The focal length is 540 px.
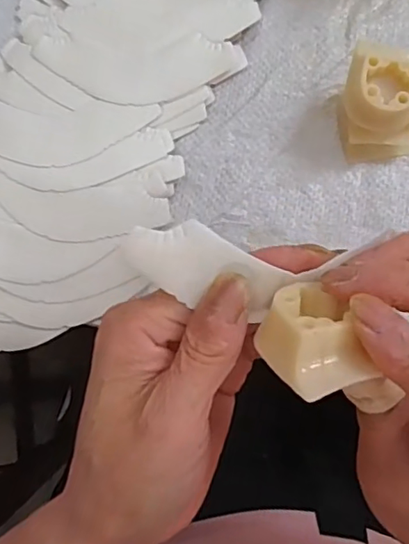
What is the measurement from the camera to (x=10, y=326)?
0.312 m

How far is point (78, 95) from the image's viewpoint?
1.015 ft

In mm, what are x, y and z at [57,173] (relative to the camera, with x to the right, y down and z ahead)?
(-82, -56, 303)

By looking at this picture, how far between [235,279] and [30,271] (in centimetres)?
16.2

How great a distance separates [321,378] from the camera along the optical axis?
0.160 m

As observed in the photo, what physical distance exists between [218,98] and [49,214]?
4.67 inches

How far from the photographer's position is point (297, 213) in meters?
0.306

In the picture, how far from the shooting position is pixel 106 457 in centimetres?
19.2

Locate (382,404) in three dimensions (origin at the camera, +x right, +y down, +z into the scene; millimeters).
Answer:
(58, 43, 181)

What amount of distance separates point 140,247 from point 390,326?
0.082m

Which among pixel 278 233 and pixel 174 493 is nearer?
pixel 174 493

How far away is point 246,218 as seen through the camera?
12.06 inches

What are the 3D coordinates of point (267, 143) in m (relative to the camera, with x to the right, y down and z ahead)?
(0.037, -0.075, 0.309)

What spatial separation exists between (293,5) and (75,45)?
0.135m

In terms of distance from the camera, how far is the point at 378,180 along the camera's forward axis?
30.5 cm

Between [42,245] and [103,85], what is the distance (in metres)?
0.098

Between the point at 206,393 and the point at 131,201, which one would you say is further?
the point at 131,201

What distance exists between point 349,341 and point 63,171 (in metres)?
0.200

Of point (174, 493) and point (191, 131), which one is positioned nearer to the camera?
point (174, 493)

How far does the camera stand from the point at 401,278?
0.167 metres

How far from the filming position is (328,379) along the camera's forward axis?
16.0cm
